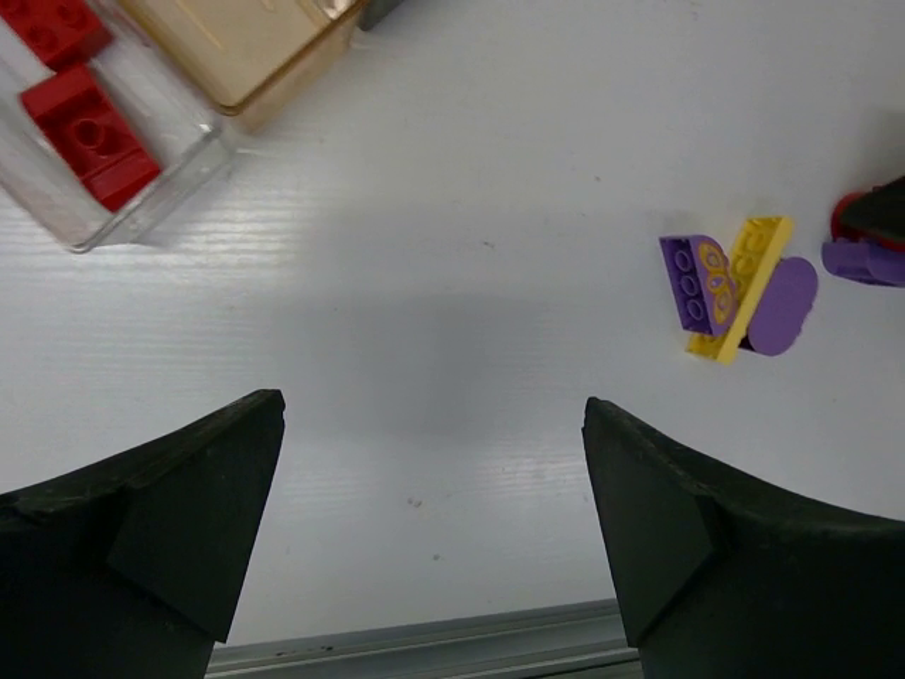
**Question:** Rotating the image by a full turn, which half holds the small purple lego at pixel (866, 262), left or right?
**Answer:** Right

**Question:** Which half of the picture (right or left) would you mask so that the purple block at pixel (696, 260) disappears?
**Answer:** Right

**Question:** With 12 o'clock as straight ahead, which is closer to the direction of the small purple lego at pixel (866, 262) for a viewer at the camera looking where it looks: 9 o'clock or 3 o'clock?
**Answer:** 3 o'clock

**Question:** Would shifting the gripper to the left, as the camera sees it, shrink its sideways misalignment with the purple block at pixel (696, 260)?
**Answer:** No

